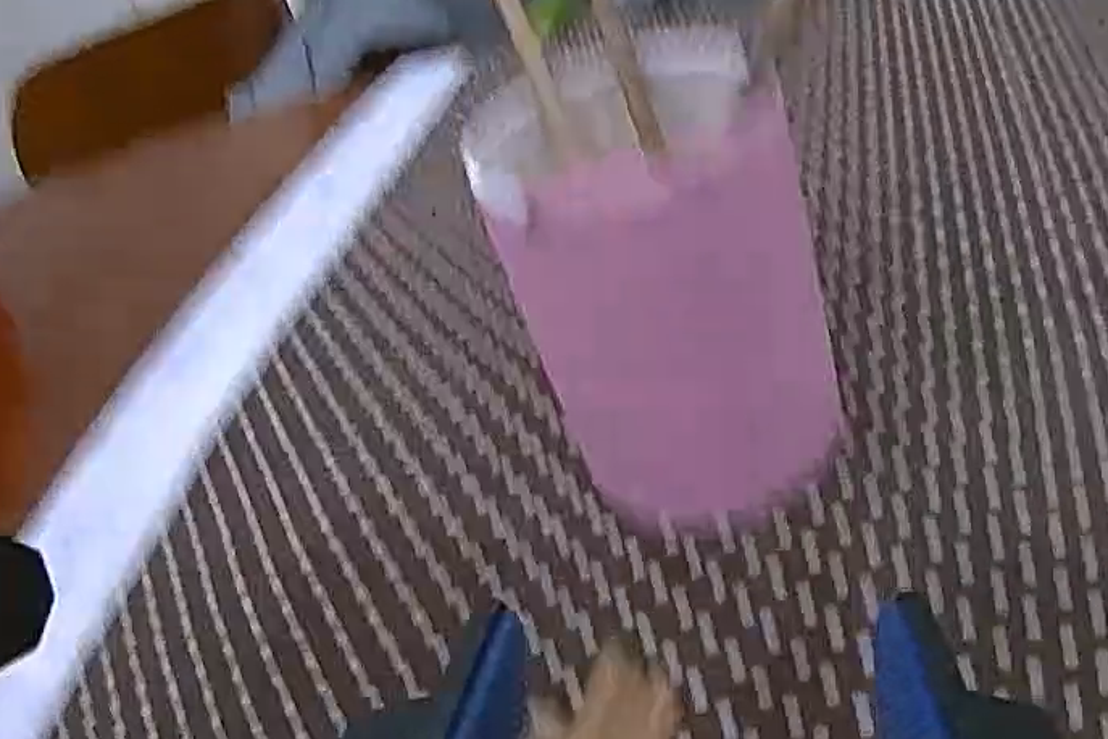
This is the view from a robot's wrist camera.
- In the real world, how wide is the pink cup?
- 7.0 cm
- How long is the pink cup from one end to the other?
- 12.5 cm
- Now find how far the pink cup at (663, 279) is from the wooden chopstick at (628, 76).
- 6.1 cm
